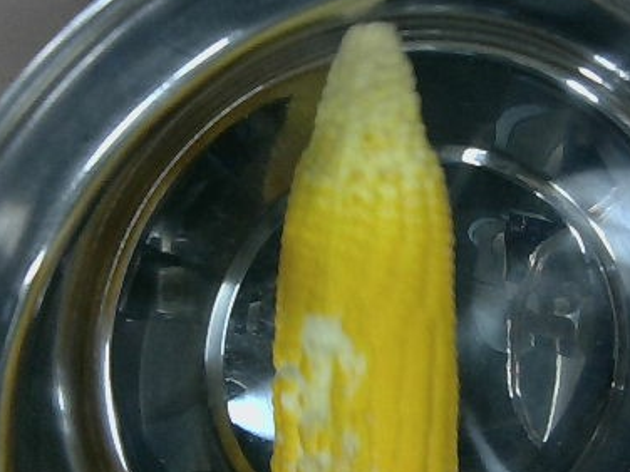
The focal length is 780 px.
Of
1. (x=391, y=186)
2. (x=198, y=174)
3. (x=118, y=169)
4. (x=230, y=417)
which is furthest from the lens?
(x=230, y=417)

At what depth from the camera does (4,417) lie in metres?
0.15

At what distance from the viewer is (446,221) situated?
192 mm

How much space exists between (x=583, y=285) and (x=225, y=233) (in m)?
0.11

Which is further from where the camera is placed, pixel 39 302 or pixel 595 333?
pixel 595 333

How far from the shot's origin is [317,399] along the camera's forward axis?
7.62 inches

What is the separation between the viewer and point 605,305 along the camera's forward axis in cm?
24.4

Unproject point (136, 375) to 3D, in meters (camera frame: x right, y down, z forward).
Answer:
(-0.050, 0.039, 0.225)

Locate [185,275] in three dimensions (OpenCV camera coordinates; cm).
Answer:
(-3.7, 1.1, 22.7)

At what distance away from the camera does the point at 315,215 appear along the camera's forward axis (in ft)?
0.63

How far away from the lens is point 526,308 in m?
0.25

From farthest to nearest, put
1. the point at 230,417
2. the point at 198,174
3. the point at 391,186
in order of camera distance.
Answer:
the point at 230,417 > the point at 198,174 > the point at 391,186

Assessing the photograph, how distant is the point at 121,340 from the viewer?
0.721 ft

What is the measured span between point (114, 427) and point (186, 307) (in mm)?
38

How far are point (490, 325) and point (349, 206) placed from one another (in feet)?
0.28

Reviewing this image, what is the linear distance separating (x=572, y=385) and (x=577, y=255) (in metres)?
0.04

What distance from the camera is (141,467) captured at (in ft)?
0.74

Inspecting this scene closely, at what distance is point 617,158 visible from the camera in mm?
222

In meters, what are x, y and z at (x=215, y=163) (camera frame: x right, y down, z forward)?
(-0.027, -0.020, 0.211)

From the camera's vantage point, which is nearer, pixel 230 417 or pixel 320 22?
pixel 320 22

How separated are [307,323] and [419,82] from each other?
7.7 centimetres

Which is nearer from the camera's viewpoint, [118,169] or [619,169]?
[118,169]
